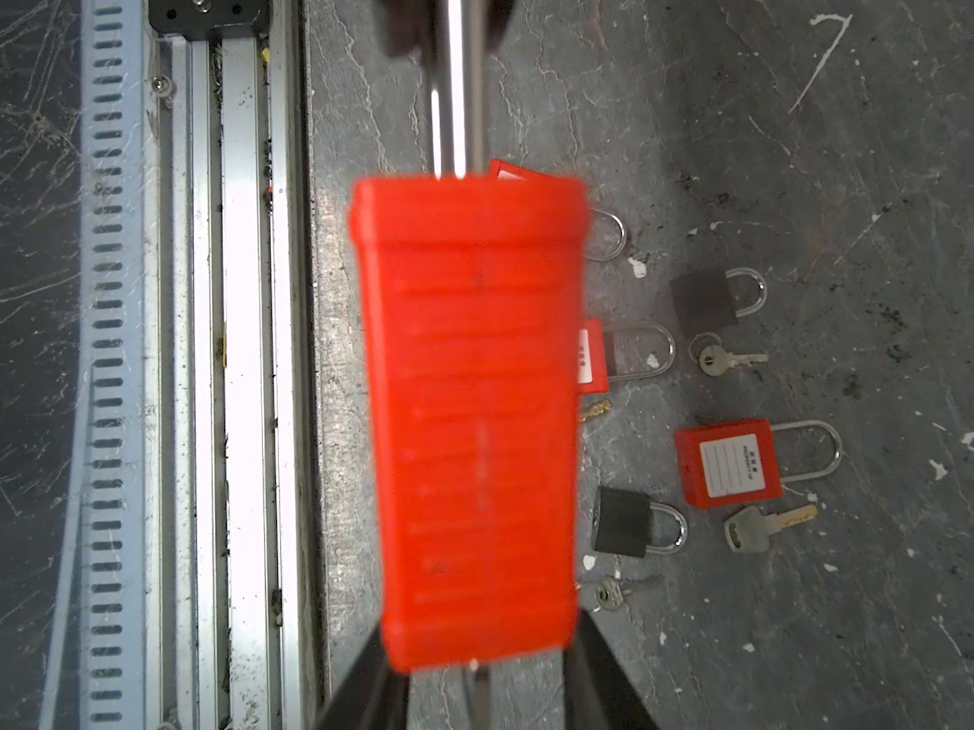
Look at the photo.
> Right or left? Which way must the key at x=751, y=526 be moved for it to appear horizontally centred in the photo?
Left
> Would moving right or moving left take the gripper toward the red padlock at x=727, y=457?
Right
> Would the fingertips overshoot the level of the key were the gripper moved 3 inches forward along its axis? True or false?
False
